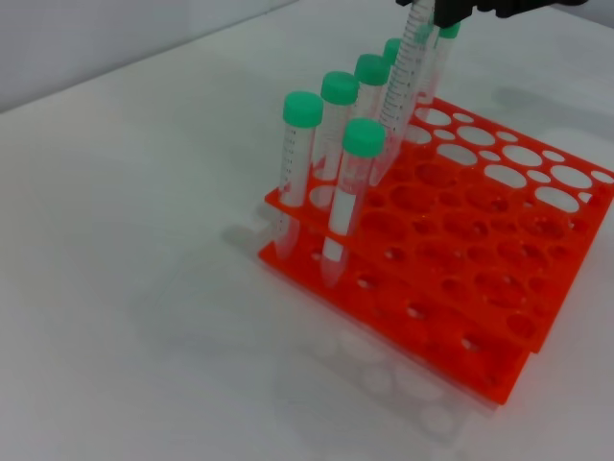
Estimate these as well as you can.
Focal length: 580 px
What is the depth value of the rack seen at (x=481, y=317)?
about 29.1 centimetres

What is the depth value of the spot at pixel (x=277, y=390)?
about 30.8 centimetres

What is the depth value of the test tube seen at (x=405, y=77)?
about 34.0 centimetres

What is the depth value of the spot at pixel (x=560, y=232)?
about 37.4 centimetres

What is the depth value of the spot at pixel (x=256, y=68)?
about 57.8 centimetres

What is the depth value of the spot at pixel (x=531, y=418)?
about 31.9 centimetres

